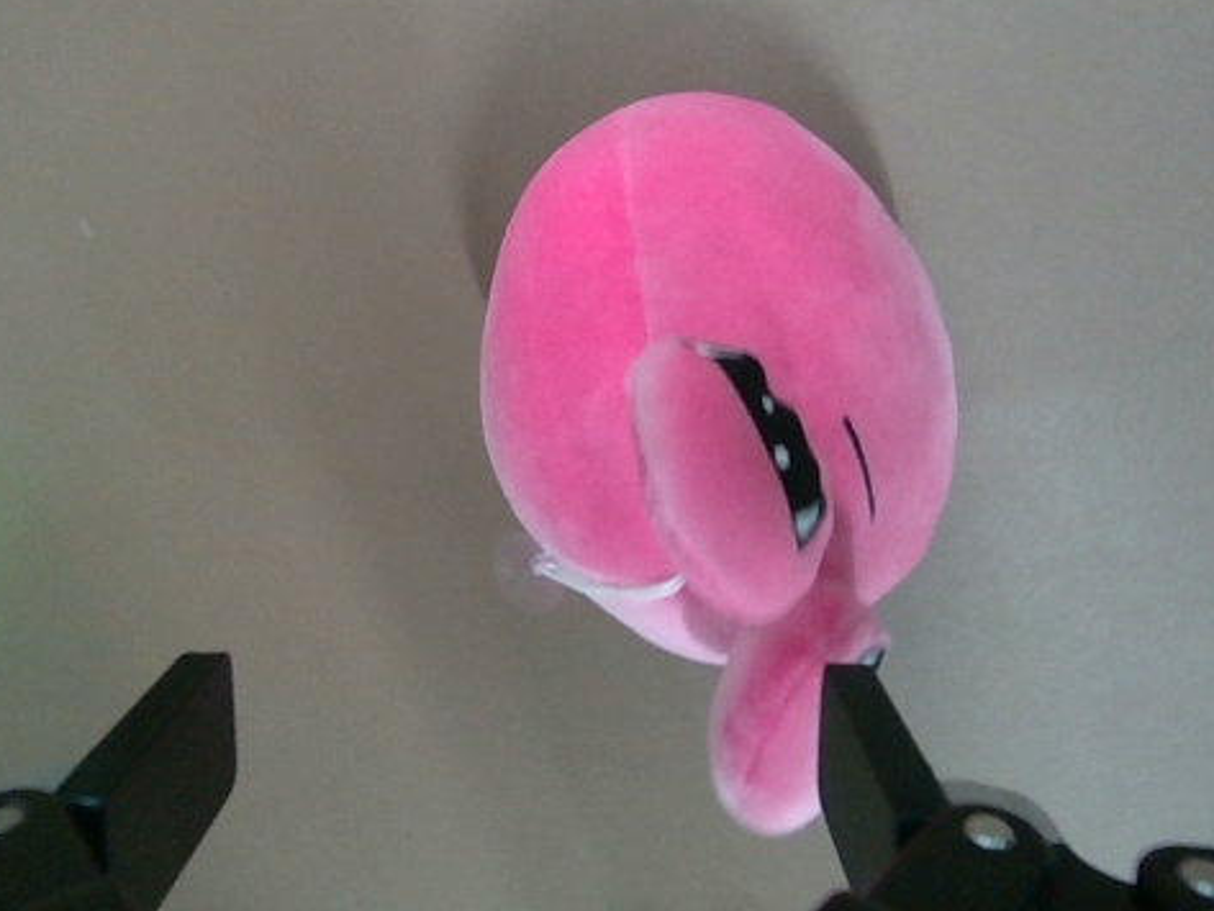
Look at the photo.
**Question:** Can u tell how long the ear at column 740, row 504 is
Use inches. Answer in JSON.
**Answer:** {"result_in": 2.4}

**Question:** Estimate the camera's range to the pink toy. Use inches. Answer in JSON.
**Answer:** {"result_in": 8.3}

**Question:** Using depth, how far is the pink toy at column 717, row 363 from the ear at column 740, row 504, in inches? Answer in JSON.
**Answer:** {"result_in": 1.2}

